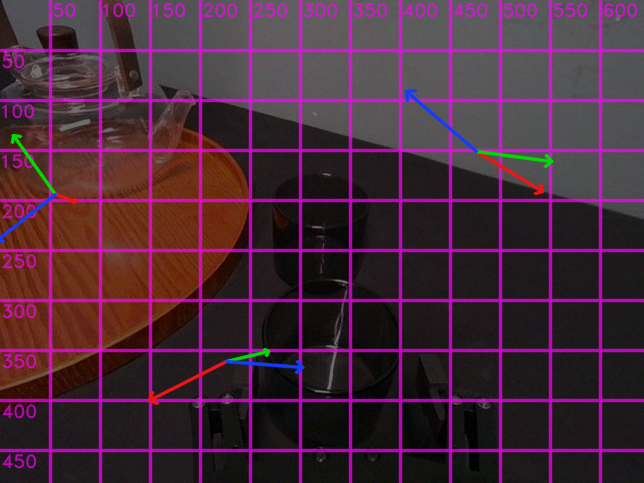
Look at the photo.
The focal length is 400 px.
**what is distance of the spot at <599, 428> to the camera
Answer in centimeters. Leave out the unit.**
21.1

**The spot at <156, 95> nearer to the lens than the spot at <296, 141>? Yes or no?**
yes

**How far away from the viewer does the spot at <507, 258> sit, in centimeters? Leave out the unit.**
31.6

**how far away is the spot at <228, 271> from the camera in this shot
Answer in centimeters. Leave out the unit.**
27.9

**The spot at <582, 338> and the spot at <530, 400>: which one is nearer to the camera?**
spot at <530, 400>

